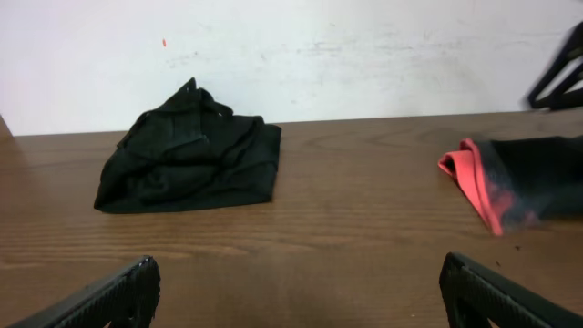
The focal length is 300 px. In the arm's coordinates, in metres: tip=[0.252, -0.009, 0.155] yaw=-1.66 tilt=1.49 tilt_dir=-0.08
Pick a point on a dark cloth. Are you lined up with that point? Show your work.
Dark cloth: at (516, 176)
Spot straight below the gripper: below the image
Gap right in the image ≈ 0.282 m
Gap up in the image ≈ 0.251 m
Image right, in the arm's axes = (cos(yaw), sin(yaw)) = (cos(-1.66), sin(-1.66)) = (-0.089, -0.996)
Image up, in the arm's axes = (-sin(yaw), cos(yaw)) = (0.996, -0.089)
Move = gap right × image right + gap up × image up = 0.282 × (-0.089, -0.996) + 0.251 × (0.996, -0.089) = (0.225, -0.303) m
Target = tip + move = (0.252, -0.009) + (0.225, -0.303) = (0.477, -0.312) m
Distance to move = √(0.225² + (-0.303)²) = 0.377 m
Lined up (within 0.02 m)? 0.377 ≥ 0.02, so no
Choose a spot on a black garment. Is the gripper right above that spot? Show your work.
Black garment: at (193, 160)
Spot straight below the gripper: below the image
Gap right in the image ≈ -0.131 m
Gap up in the image ≈ 0.261 m
Image right, in the arm's axes = (cos(yaw), sin(yaw)) = (cos(-1.66), sin(-1.66)) = (-0.089, -0.996)
Image up, in the arm's axes = (-sin(yaw), cos(yaw)) = (0.996, -0.089)
Move = gap right × image right + gap up × image up = -0.131 × (-0.089, -0.996) + 0.261 × (0.996, -0.089) = (0.272, 0.107) m
Target = tip + move = (0.252, -0.009) + (0.272, 0.107) = (0.524, 0.098) m
Distance to move = √(0.272² + 0.107²) = 0.292 m
Lined up (within 0.02 m)? 0.292 ≥ 0.02, so no
